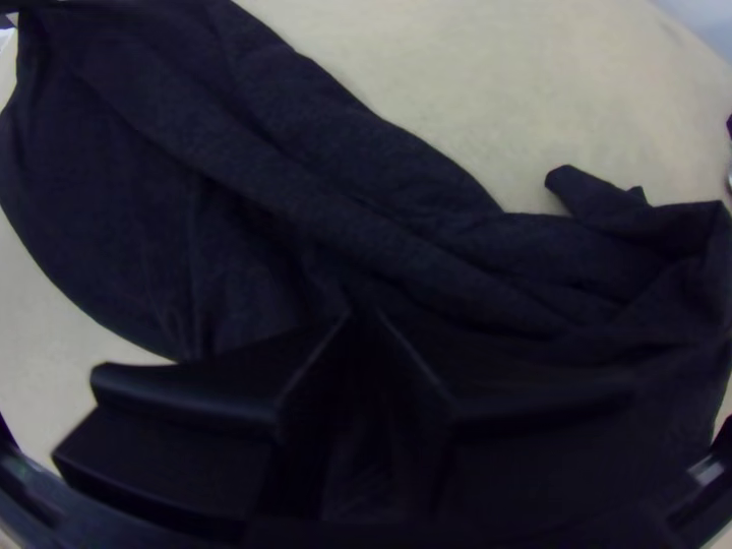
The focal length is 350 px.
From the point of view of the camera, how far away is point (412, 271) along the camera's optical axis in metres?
0.135

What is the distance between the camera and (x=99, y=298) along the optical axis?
0.149 metres

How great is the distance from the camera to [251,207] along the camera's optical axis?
0.493 ft

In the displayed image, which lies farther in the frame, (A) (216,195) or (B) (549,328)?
(A) (216,195)

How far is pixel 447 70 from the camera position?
0.558 feet

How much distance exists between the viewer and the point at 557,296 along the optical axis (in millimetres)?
134

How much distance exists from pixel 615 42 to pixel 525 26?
0.087m

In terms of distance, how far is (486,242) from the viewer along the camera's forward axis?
0.448ft

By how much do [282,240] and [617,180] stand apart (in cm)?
18.5

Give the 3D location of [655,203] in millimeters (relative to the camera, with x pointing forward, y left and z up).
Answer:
(154, -175, 36)

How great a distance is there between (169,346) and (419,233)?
0.414 feet

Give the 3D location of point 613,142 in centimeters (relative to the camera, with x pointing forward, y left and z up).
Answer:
(16.0, -15.0, 7.4)

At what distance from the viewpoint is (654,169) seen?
0.515ft

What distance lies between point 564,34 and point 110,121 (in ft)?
1.029

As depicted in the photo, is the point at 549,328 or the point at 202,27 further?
the point at 202,27

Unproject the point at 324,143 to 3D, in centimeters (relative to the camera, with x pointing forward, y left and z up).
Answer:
(14.5, 1.8, 5.7)

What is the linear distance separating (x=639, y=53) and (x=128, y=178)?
0.374 m

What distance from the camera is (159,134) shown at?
0.147 metres

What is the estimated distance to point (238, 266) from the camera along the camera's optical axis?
144 millimetres

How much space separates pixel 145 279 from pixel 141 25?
179 millimetres
